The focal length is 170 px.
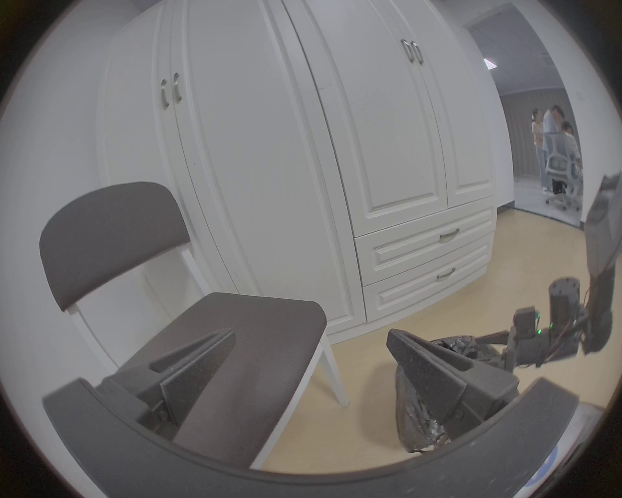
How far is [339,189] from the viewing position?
1.469ft

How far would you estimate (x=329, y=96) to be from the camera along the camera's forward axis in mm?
356

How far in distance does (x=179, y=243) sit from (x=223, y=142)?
0.294m

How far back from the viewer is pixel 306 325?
243mm

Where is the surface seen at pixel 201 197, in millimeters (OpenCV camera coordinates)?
(-305, -144, 407)

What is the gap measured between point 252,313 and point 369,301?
44.4 cm

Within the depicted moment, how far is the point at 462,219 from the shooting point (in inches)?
20.71

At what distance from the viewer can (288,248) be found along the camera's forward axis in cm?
48.7

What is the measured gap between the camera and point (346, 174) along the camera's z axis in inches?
17.16

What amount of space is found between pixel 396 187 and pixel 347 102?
0.285 metres

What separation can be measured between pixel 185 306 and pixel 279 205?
0.491m

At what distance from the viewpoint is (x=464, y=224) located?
1.748ft

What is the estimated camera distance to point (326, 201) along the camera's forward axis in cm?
45.5

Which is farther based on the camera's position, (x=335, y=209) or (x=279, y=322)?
(x=335, y=209)

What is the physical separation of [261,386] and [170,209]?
467mm

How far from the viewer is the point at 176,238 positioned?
37.2 cm

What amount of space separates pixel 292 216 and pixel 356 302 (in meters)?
0.379

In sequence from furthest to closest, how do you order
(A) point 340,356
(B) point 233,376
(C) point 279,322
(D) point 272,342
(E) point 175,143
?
(A) point 340,356, (E) point 175,143, (C) point 279,322, (D) point 272,342, (B) point 233,376

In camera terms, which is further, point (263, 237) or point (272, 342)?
point (263, 237)

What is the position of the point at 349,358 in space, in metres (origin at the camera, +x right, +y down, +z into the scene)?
(0.155, 0.427, 0.581)

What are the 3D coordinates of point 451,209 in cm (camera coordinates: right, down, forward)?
(52.7, -14.9, 50.4)

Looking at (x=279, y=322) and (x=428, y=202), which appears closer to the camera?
(x=279, y=322)

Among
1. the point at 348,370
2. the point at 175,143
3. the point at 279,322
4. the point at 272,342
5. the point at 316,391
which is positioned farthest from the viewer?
the point at 348,370
